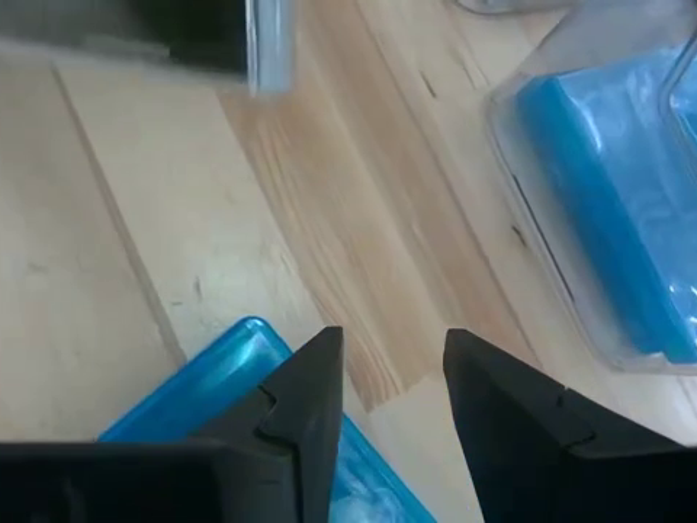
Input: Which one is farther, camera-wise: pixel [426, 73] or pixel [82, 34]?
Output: Pixel [426, 73]
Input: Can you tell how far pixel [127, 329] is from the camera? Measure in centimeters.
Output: 13.0 cm
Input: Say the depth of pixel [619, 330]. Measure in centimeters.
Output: 20.8 cm
